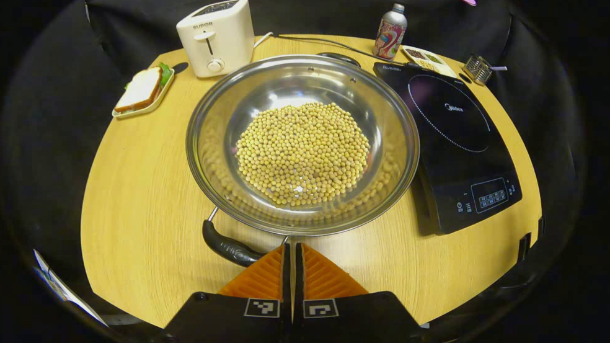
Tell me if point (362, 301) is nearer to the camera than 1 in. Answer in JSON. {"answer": false}
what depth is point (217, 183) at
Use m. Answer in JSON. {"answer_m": 0.185}
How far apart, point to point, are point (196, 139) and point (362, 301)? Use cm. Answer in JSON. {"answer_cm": 21.0}
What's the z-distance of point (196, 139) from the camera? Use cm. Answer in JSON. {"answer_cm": 18.6}
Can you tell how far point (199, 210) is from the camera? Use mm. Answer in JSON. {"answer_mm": 218}
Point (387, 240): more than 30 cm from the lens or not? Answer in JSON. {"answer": false}
